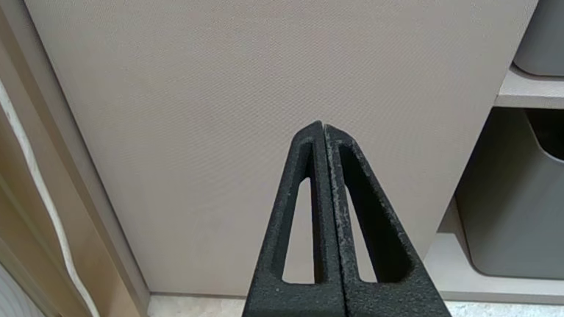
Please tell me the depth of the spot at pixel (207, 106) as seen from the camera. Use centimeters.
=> 46.9 cm
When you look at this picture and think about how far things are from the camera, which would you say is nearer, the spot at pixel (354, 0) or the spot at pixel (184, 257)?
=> the spot at pixel (354, 0)
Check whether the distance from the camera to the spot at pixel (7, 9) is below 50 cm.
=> yes
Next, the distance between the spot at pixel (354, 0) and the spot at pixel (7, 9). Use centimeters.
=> 26.7 cm
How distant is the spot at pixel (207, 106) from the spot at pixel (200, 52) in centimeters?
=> 6.4 cm
